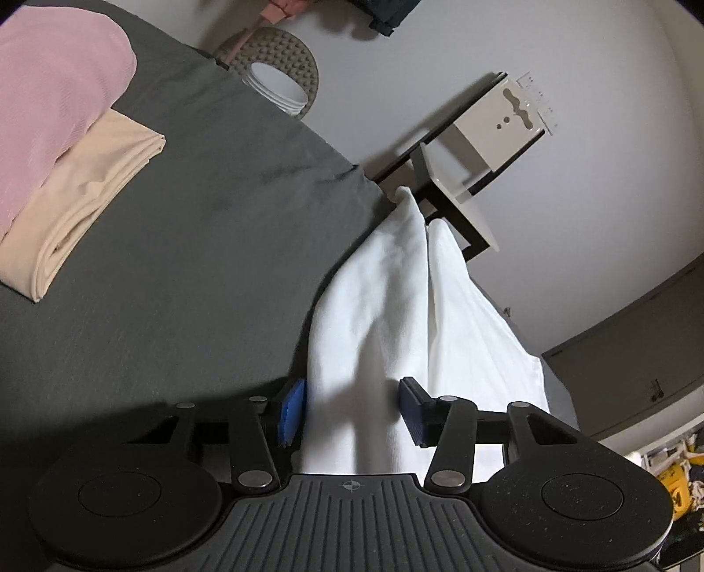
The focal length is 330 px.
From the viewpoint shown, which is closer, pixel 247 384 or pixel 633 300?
pixel 247 384

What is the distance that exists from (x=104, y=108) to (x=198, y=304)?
0.403ft

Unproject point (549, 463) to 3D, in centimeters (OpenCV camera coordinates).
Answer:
(4.6, 3.7, 6.1)

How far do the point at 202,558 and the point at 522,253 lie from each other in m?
1.976

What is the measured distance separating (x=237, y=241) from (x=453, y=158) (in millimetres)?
1430

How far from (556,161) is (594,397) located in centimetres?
167.6

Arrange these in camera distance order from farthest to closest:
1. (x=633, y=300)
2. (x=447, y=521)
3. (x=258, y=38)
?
(x=633, y=300)
(x=258, y=38)
(x=447, y=521)

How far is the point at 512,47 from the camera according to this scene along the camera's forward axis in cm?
93.8

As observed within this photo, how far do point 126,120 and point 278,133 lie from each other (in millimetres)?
137

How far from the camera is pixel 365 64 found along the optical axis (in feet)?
3.563

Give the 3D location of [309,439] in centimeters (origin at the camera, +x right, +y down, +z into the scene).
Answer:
(-1.7, 5.4, 12.4)

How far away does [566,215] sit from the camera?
58.84 inches

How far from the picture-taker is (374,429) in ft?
0.441

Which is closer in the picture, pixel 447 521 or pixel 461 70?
pixel 447 521

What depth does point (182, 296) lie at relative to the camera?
12.0cm

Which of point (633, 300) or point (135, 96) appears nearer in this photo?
point (135, 96)

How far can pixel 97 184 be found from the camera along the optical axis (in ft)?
0.343

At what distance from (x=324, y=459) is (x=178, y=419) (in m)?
0.061

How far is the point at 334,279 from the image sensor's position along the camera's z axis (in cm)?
19.0

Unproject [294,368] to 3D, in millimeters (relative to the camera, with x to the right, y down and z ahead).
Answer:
(-25, 28, 143)

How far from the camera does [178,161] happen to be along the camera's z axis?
14.9 cm

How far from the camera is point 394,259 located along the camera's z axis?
231 millimetres

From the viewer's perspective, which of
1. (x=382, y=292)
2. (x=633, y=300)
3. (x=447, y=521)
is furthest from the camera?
(x=633, y=300)
